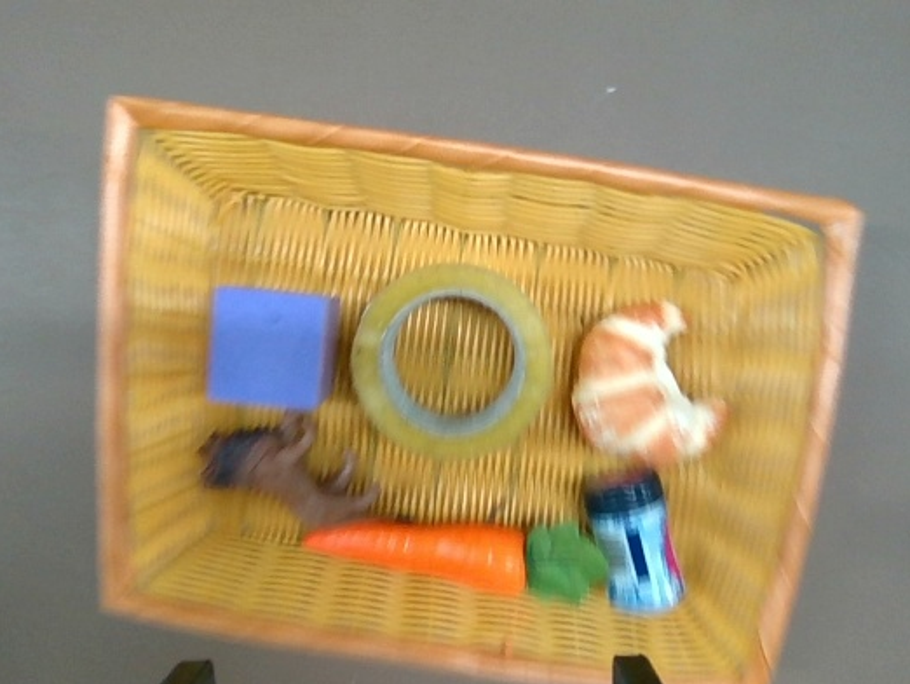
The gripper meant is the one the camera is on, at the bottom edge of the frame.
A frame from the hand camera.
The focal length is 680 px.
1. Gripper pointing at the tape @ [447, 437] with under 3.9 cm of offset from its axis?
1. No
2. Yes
2. Yes
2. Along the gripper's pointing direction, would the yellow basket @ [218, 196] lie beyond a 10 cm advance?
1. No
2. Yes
2. Yes
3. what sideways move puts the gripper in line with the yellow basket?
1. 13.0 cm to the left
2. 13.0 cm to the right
1. 13.0 cm to the left
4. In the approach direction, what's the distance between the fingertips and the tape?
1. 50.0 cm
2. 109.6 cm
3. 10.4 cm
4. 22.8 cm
4. 22.8 cm
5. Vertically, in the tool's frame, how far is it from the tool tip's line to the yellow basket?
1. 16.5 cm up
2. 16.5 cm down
1. 16.5 cm up
